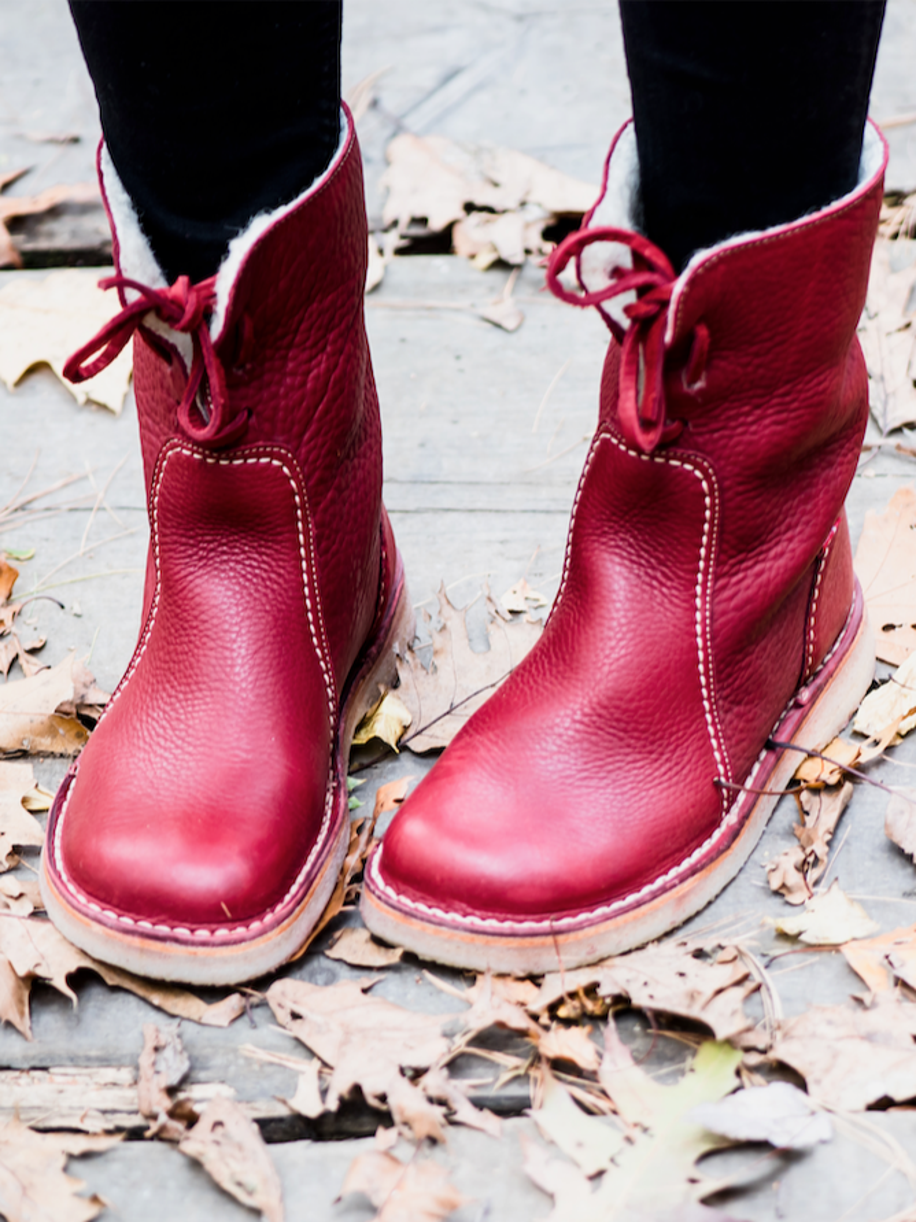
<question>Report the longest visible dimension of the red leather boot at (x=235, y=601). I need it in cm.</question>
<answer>27.4</answer>
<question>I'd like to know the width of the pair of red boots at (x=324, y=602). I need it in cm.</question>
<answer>29.9</answer>
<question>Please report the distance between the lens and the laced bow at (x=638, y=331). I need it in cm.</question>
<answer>52.0</answer>
